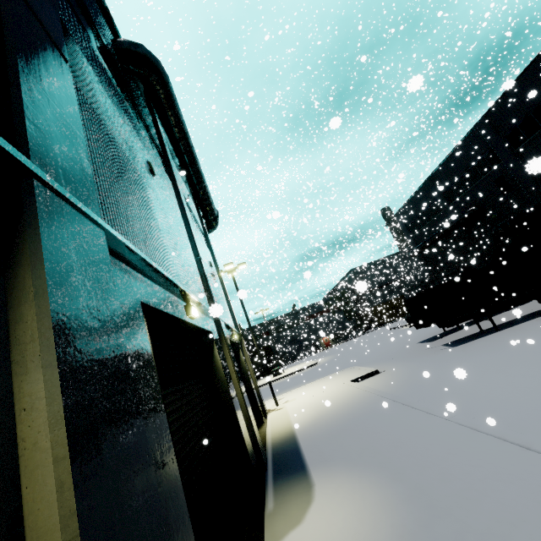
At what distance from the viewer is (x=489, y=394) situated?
8164 mm

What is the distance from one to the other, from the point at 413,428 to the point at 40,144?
9222 mm

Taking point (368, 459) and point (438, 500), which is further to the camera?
point (368, 459)

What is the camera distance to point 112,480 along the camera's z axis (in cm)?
170

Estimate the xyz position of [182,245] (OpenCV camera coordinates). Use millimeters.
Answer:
(-2778, -784, 8508)

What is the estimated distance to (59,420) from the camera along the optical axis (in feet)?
4.87

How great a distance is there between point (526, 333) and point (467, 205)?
18.9 m

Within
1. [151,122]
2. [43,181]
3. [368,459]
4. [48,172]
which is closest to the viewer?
[43,181]

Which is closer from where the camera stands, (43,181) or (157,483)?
(43,181)

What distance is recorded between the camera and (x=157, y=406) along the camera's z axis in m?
3.12

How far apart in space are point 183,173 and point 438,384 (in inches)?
472

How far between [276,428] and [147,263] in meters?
11.4

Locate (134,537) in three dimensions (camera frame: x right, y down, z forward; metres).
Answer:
(-0.86, 1.70, 1.72)

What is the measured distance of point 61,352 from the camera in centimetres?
165

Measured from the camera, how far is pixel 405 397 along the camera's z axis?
34.2 feet

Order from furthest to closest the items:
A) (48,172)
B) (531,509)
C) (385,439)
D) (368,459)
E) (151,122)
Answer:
(151,122) → (385,439) → (368,459) → (531,509) → (48,172)

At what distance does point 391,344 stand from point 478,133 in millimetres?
20980

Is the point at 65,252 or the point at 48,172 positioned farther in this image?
the point at 48,172

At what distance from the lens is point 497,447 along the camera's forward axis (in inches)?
203

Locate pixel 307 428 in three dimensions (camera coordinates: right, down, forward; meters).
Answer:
(1.46, 6.25, 10.73)

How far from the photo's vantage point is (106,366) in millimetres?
2057

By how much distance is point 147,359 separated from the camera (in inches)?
129

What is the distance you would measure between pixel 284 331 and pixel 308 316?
23.2 ft
